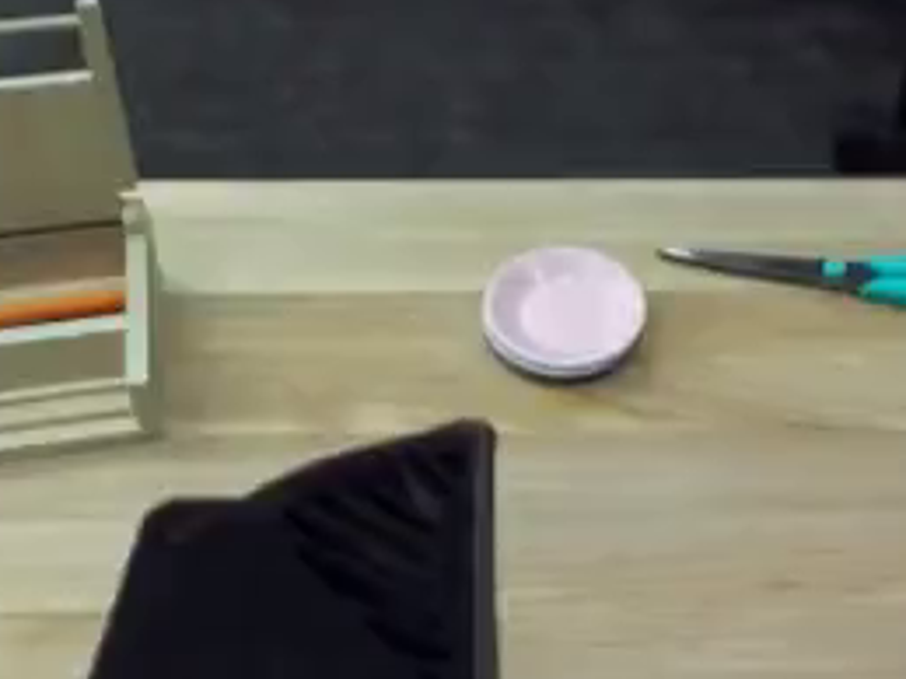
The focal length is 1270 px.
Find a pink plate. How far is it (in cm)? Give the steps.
Location: (564, 302)
Edges: (484, 311), (645, 311)
Size in pixels = 645 - 484 = 161 px
Physical size ~ 8.0 cm
Depth = focal length * physical size / size in pixels = 1270 * 8.0 / 161 = 63.1 cm
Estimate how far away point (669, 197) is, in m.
0.708
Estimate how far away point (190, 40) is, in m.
2.292
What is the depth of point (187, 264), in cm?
67.3
